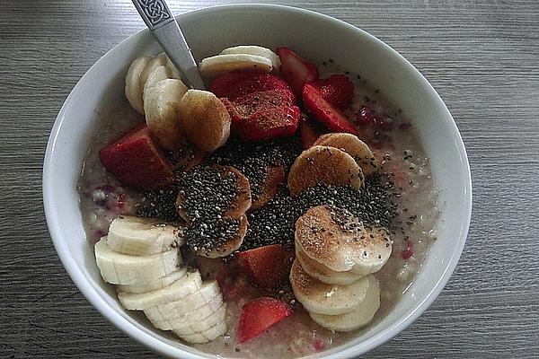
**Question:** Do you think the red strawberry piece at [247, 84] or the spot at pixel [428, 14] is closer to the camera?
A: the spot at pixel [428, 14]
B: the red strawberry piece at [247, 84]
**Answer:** B

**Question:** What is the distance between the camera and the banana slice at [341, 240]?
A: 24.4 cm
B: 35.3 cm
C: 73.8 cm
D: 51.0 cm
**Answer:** B

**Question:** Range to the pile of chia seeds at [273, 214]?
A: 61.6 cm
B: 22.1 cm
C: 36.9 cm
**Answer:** C

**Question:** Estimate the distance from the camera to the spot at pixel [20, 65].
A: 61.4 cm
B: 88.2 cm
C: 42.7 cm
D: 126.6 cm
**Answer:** C

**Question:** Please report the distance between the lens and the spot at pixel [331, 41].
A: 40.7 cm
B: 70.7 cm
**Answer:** A

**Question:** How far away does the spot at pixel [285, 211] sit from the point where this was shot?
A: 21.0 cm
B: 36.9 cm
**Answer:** B

